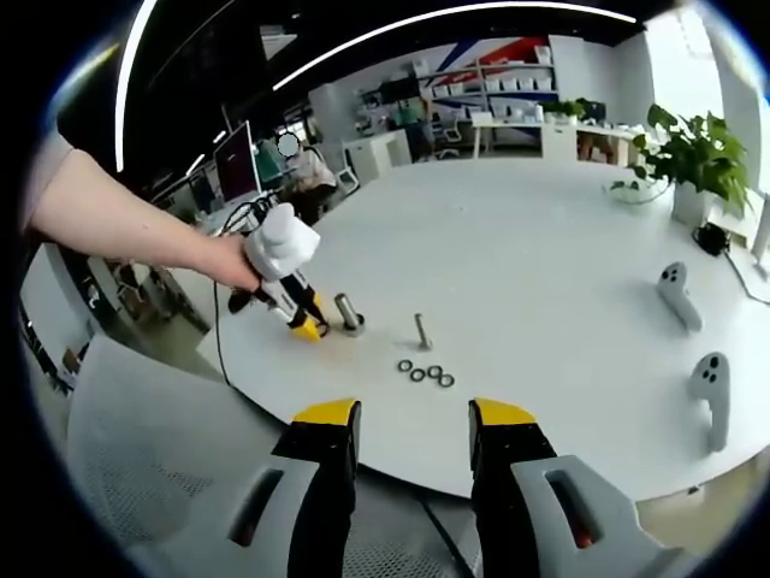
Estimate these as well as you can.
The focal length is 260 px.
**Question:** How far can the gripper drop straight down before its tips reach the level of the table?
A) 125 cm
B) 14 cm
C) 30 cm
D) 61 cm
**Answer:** B)

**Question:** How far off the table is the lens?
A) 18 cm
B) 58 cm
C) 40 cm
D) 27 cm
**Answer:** D)

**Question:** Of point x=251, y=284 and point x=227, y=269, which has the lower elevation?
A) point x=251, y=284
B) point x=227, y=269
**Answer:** A)

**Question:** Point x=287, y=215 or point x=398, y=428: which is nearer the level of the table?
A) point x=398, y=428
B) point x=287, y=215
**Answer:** A)

